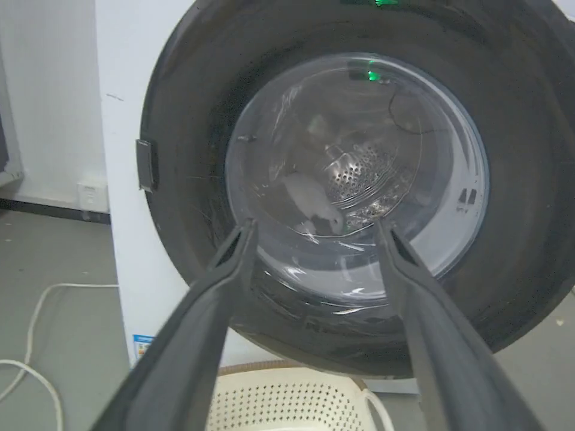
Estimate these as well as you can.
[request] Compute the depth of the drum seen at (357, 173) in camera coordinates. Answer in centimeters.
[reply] 41.8 cm
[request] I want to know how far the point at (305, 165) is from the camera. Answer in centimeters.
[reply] 41.9 cm
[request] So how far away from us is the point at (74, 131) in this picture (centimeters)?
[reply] 94.9 cm
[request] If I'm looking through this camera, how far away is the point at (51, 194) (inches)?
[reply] 41.3 in
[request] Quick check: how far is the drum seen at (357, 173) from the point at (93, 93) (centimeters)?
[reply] 86.5 cm
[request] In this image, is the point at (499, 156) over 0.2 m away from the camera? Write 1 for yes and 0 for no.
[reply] 1
